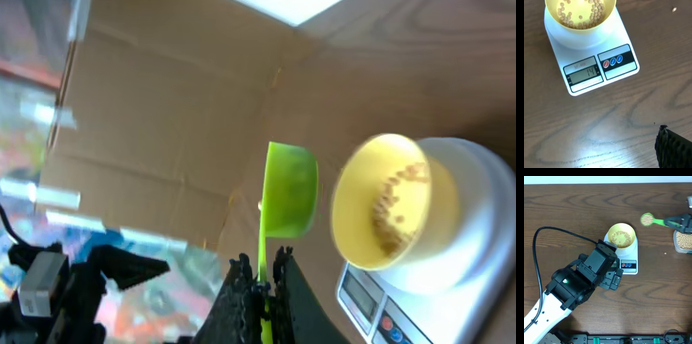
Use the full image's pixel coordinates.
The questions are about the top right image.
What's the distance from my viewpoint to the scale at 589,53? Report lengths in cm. 30.0 centimeters
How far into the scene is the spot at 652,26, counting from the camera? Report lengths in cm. 35.0 centimeters
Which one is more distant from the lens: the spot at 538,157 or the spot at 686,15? the spot at 686,15
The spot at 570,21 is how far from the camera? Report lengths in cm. 27.7 centimeters
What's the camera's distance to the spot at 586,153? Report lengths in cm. 30.3 centimeters
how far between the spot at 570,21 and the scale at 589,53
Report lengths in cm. 6.9 centimeters
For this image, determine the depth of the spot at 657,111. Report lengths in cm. 33.2 centimeters
